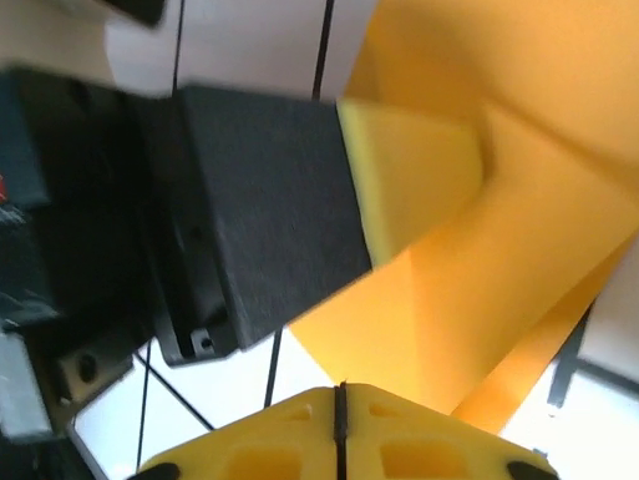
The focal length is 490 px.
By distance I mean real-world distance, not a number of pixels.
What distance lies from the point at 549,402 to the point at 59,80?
0.422 feet

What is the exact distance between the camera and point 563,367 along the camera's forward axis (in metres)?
0.116

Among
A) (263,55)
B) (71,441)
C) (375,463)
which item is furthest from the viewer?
(71,441)

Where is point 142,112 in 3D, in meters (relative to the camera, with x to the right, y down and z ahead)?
(-0.039, -0.028, 0.108)

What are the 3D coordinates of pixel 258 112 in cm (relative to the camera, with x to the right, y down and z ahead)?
(-1.2, -2.6, 10.0)

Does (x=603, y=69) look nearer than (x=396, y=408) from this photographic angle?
No

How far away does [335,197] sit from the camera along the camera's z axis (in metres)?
0.101

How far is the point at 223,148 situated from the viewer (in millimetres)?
102

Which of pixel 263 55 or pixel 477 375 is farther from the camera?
pixel 263 55

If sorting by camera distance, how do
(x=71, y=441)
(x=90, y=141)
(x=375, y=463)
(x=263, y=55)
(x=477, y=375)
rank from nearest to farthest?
(x=375, y=463) < (x=90, y=141) < (x=477, y=375) < (x=263, y=55) < (x=71, y=441)

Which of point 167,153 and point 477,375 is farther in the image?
point 477,375

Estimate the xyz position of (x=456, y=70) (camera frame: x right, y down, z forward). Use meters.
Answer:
(0.037, -0.046, 0.131)

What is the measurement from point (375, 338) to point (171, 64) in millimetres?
169

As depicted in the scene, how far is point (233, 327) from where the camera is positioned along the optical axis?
0.361ft

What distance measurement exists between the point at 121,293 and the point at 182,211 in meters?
0.023

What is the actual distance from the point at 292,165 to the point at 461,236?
5.5cm

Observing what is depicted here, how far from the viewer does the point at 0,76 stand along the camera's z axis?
82mm

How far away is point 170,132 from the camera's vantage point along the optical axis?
0.107 meters

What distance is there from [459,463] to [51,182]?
0.257ft

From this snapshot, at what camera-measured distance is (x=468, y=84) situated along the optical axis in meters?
0.129

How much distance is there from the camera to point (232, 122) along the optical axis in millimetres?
101

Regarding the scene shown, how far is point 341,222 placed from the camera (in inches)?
3.99

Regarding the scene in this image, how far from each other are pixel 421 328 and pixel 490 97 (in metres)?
0.066
